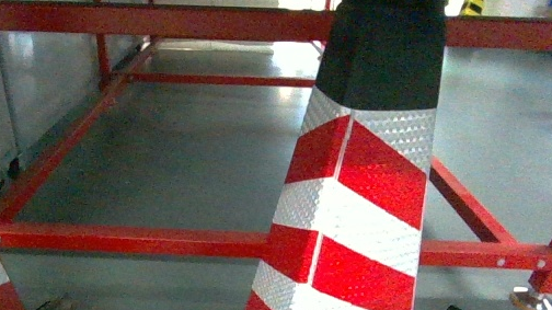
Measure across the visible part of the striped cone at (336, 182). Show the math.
Real span ≈ 15.7 cm
Edge pixels: (287, 177), (424, 193)
Span in pixels = √((424 − 287)² + (193 − 177)²) = 138 px
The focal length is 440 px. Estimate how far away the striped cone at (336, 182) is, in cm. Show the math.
Depth = focal length × real span / span in pixels = 440 × 15.7 / 138 = 50.1 cm
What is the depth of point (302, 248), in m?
0.511
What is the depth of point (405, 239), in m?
0.500
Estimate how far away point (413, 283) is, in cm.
53.2
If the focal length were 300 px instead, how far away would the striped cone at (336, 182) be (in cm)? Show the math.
Depth = focal length × real span / span in pixels = 300 × 15.7 / 138 = 34.1 cm
